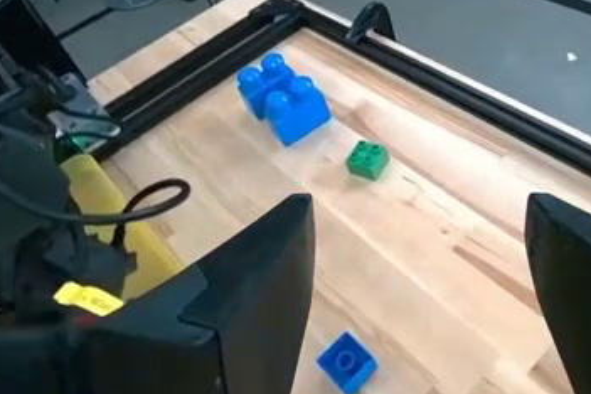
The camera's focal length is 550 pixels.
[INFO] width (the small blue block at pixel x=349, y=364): 3.8 centimetres
